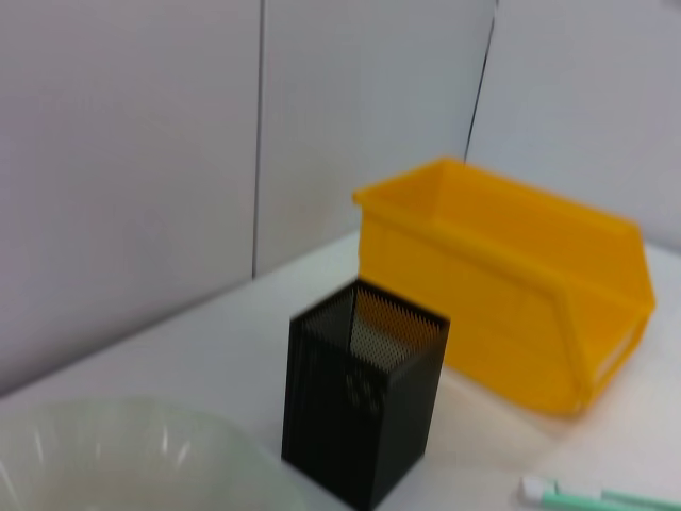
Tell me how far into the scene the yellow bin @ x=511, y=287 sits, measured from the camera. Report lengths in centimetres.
It's about 46.7 cm away.
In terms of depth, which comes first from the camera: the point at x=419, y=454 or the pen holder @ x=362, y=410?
I'd say the pen holder @ x=362, y=410.
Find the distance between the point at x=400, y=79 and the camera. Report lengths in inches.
It's 28.8 in away.
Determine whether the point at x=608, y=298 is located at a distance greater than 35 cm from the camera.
yes
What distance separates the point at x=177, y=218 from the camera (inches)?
20.9 in from the camera.
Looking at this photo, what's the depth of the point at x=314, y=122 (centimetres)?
The camera is 63.3 cm from the point at x=314, y=122.
